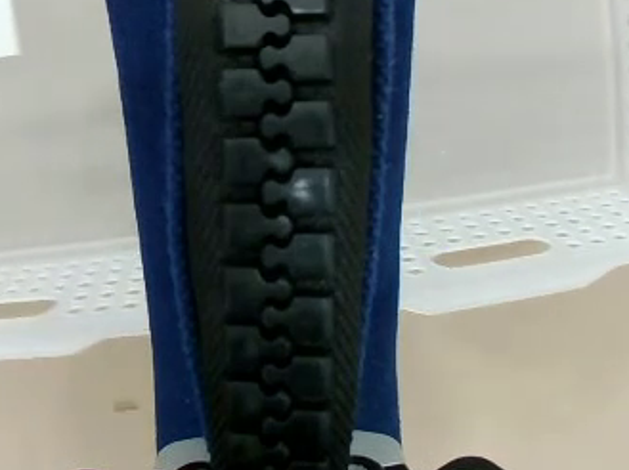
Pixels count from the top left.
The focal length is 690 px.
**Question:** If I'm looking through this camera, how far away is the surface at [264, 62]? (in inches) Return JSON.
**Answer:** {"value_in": 2.9}

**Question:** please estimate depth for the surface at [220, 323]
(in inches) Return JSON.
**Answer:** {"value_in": 3.3}

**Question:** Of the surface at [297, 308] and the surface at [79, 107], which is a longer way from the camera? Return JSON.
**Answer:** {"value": "surface at [79, 107]"}

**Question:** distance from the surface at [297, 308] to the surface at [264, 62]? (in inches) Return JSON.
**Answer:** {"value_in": 1.2}

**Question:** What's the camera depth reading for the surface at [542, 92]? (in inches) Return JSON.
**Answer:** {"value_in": 12.8}

